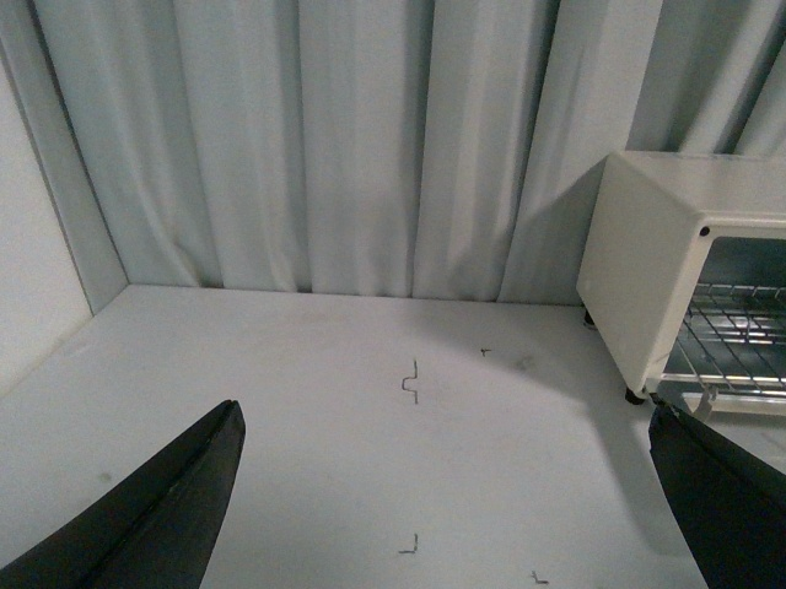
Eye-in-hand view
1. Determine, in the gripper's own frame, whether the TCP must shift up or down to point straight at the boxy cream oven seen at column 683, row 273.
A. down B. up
A. down
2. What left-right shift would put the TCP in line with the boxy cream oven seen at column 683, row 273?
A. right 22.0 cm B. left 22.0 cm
A. right 22.0 cm
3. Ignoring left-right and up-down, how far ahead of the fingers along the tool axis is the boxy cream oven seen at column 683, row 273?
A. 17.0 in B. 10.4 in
B. 10.4 in
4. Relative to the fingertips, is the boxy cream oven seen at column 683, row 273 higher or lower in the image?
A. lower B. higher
B. higher
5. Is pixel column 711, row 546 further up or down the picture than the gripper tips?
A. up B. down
B. down
